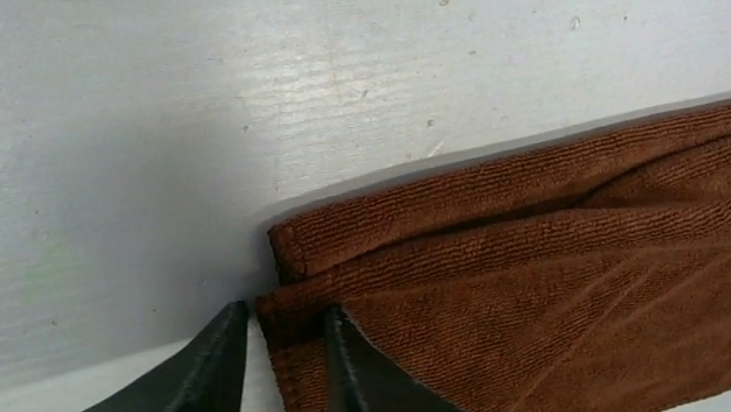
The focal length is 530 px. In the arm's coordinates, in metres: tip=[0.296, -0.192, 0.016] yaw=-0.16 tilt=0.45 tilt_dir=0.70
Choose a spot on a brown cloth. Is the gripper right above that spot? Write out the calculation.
Brown cloth: pixel (559, 278)
Spot straight below the gripper: (280, 296)
Gap right in the image ~ 0.090 m
Gap up in the image ~ -0.005 m (as if seen from straight overhead; perspective puts the point's pixel above the landing spot)
Image right, in the arm's axes = (cos(yaw), sin(yaw)) = (cos(-0.16), sin(-0.16)) = (0.987, -0.159)
Image up, in the arm's axes = (-sin(yaw), cos(yaw)) = (0.159, 0.987)
Move = gap right * image right + gap up * image up = 0.090 * (0.987, -0.159) + (-0.005) * (0.159, 0.987) = (0.088, -0.019) m
Target = tip + move = (0.296, -0.192) + (0.088, -0.019) = (0.384, -0.211) m
Distance to move = sqrt(0.088**2 + (-0.019)**2) = 0.090 m
Lined up (within 0.02 m)? 0.090 >= 0.02, so no
